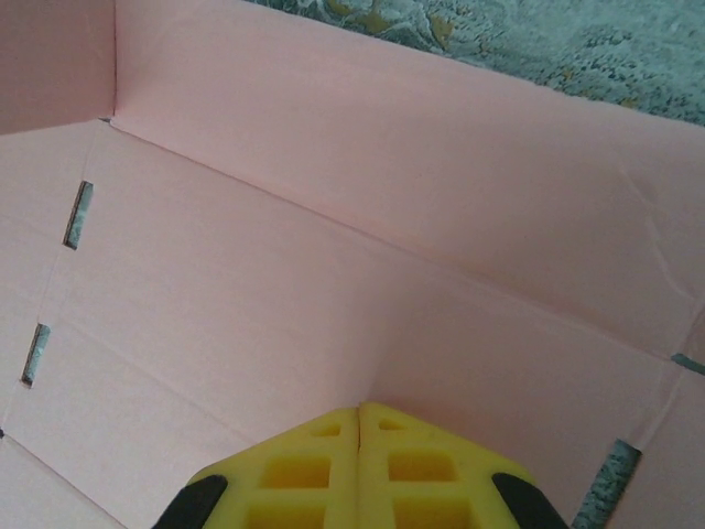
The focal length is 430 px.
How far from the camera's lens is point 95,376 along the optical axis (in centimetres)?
12.1

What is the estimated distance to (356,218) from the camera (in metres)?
0.098

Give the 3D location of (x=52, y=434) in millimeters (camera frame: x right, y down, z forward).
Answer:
(-90, 50, 126)

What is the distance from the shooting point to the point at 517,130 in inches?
3.43

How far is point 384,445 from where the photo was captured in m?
0.072

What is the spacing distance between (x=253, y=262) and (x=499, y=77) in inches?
2.71

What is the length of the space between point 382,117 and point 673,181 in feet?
0.190

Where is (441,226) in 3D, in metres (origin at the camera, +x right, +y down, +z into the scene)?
(0.019, -0.008, 0.092)

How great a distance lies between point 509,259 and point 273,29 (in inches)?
3.06

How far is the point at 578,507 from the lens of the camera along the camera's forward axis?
84 mm

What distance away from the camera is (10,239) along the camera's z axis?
13.2 cm

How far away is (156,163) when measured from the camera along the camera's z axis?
0.115 m

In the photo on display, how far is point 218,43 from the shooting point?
108 millimetres

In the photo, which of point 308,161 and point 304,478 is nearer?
point 304,478

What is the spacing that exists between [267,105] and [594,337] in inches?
3.49

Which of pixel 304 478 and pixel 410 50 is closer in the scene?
pixel 304 478

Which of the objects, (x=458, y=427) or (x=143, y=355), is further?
(x=143, y=355)

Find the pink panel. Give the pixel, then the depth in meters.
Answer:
(277, 277), 0.104 meters
